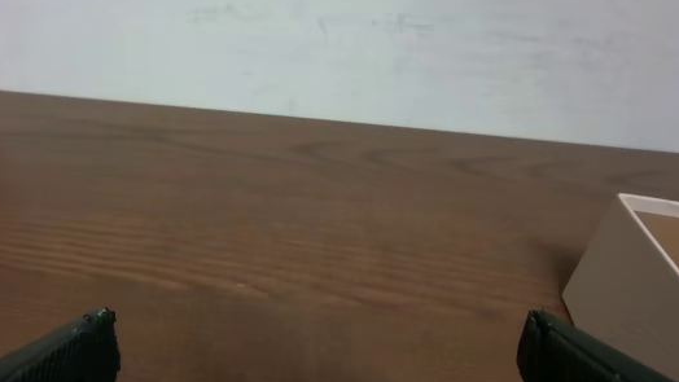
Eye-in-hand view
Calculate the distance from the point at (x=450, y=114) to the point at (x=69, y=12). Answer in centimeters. 55.2 cm
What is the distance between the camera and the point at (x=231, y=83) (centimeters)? 59.7 cm
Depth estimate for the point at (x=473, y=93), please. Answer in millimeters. 599 mm
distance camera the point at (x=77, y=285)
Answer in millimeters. 312 mm
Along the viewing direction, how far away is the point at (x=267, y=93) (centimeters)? 60.5 cm
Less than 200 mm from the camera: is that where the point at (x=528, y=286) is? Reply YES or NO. NO
